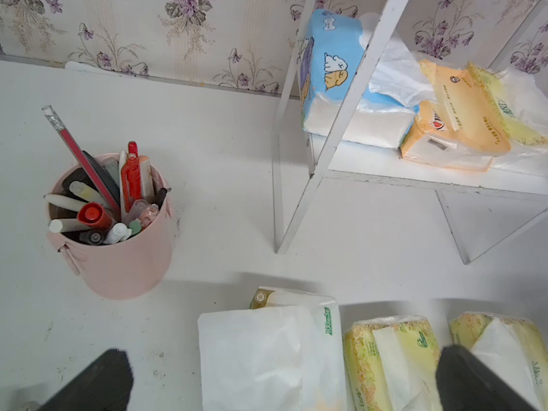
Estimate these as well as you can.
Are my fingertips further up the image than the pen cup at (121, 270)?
No.
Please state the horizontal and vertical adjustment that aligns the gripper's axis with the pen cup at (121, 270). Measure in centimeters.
In the gripper frame, pointing the fingers straight at the pen cup at (121, 270) calls for a shift of 14.9 centimeters to the left and 11.1 centimeters down.
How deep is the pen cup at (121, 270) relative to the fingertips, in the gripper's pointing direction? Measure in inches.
Ignoring sideways offset, the pen cup at (121, 270) is ahead of the fingertips along the tool axis by 6.4 inches.
